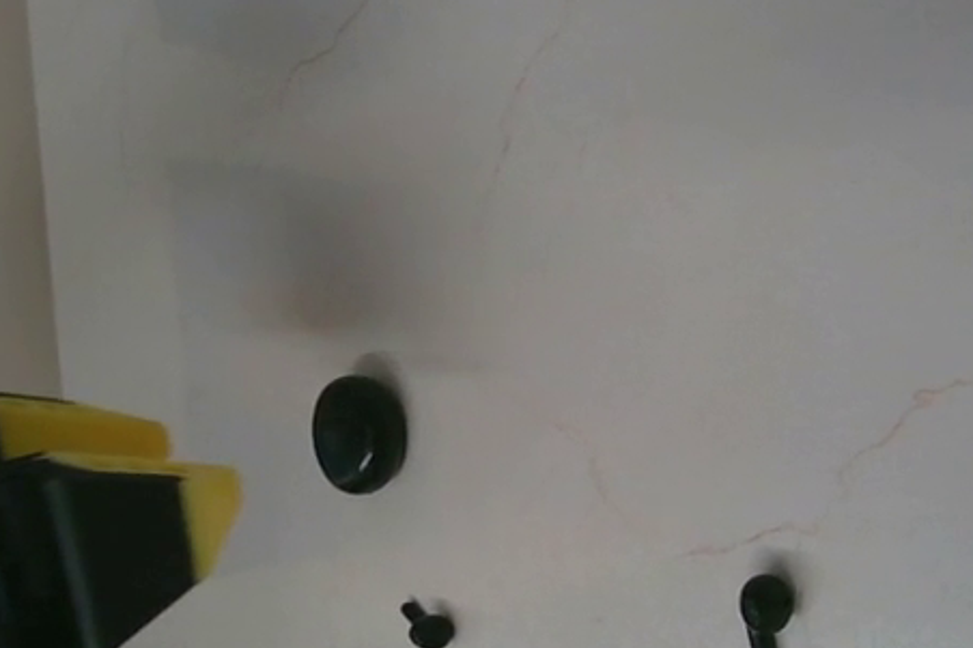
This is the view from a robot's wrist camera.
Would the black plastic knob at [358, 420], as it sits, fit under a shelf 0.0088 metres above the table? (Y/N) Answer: N
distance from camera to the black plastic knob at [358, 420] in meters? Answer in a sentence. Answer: Relative to the camera, the black plastic knob at [358, 420] sits at a depth of 0.334 metres.
